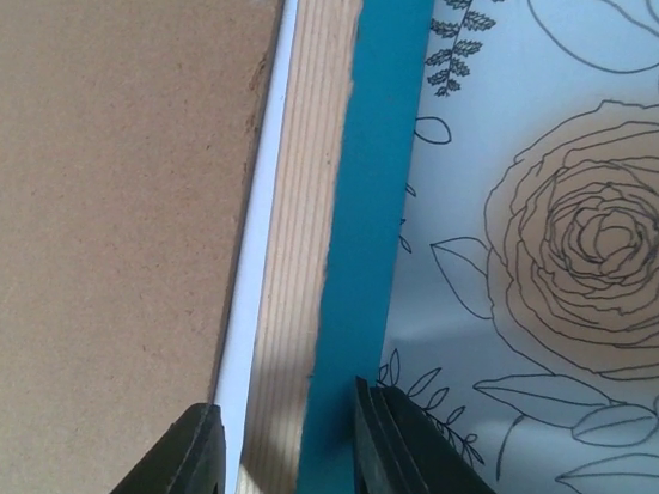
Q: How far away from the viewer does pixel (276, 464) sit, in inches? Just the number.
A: 3.5
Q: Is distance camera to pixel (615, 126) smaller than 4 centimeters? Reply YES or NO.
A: NO
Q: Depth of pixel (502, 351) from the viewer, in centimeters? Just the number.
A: 8.5
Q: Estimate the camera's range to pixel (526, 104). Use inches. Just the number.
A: 3.3
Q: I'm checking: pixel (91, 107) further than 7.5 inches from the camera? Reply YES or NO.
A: NO
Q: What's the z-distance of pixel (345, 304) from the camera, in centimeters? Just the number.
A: 8.8
